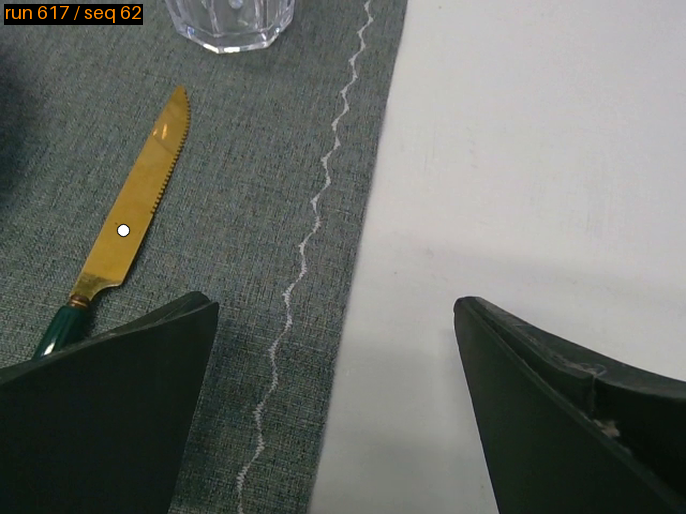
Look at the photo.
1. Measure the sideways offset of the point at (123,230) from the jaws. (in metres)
left by 0.086 m
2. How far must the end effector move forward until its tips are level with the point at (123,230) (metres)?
around 0.035 m
